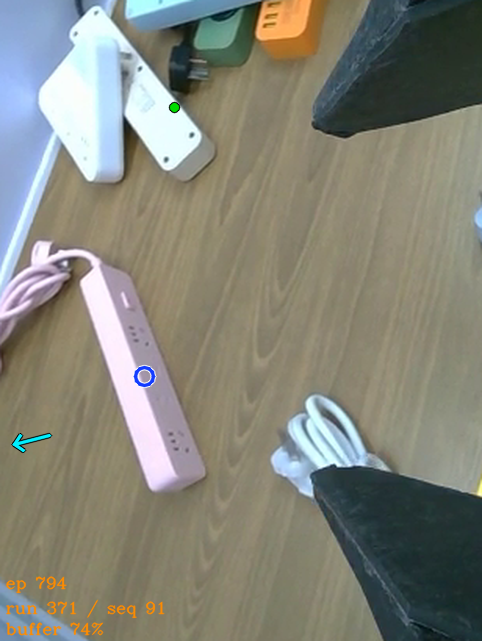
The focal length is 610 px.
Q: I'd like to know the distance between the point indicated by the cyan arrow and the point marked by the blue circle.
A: 0.183 m
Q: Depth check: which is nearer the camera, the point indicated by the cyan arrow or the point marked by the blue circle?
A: the point marked by the blue circle
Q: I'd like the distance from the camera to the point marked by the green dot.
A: 0.552 m
